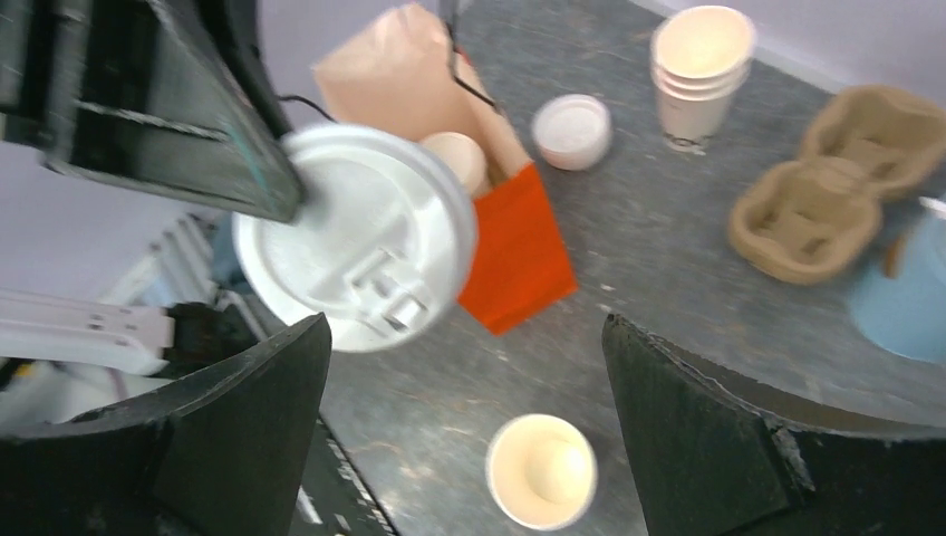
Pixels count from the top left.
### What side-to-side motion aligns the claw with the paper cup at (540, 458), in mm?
62 millimeters to the right

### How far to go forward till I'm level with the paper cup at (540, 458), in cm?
5.5 centimeters

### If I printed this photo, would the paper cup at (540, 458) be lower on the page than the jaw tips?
yes

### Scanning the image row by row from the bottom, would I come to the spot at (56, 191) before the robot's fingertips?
no

